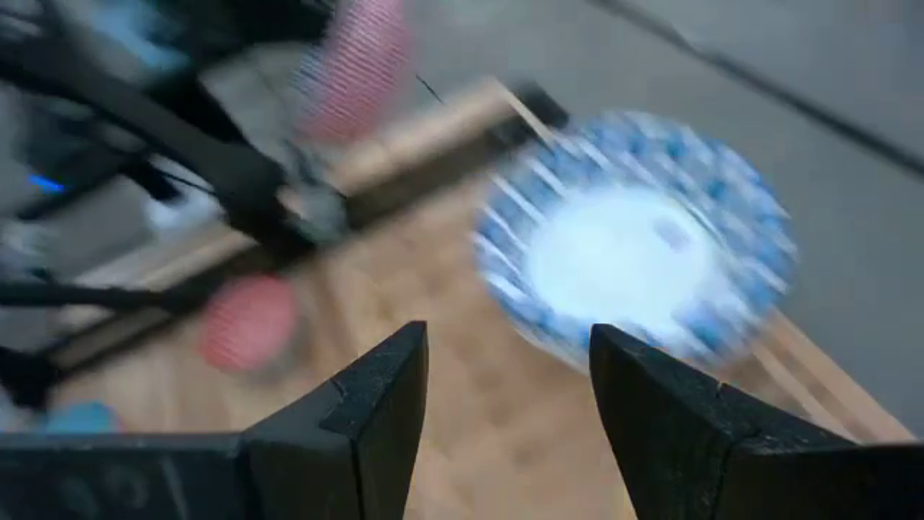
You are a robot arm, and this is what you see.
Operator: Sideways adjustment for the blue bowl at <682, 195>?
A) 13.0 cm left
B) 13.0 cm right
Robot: B
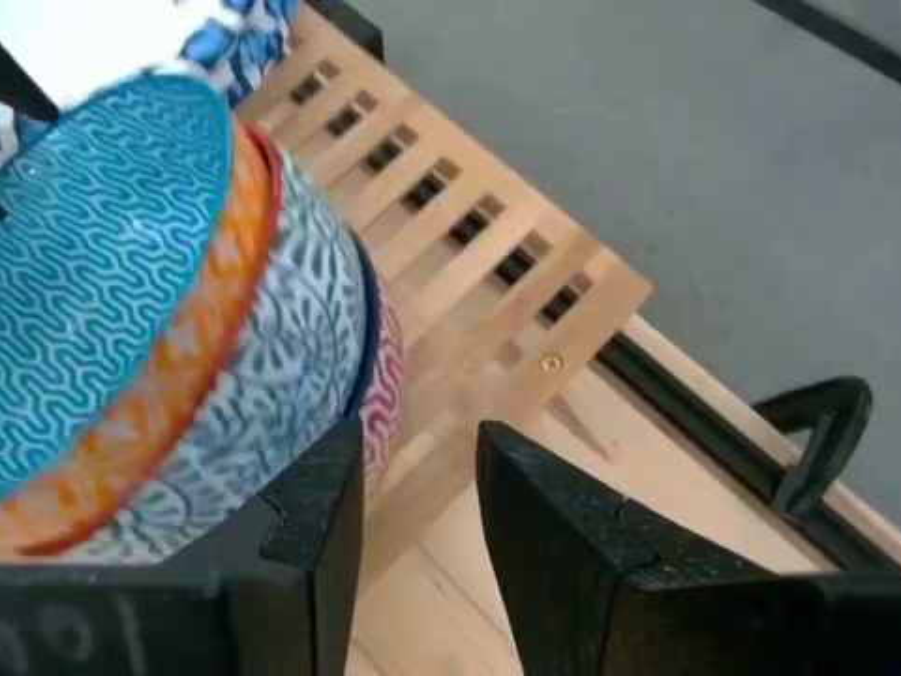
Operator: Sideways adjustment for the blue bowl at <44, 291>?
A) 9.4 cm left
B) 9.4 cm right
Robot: A
